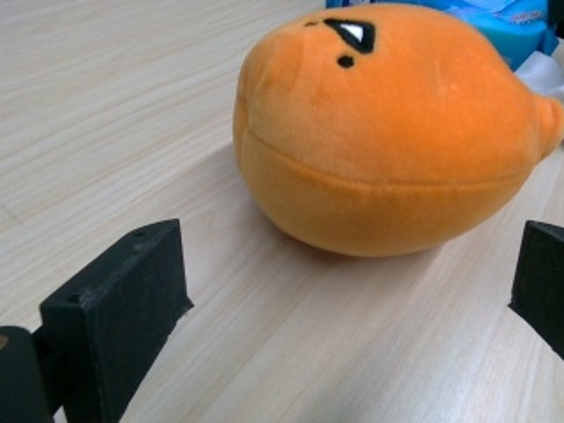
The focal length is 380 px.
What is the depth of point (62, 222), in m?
0.190
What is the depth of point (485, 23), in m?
0.304
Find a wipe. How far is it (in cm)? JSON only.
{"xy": [540, 73], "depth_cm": 29.1}
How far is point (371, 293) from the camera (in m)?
0.190
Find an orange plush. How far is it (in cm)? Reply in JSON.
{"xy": [393, 133], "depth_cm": 12.8}
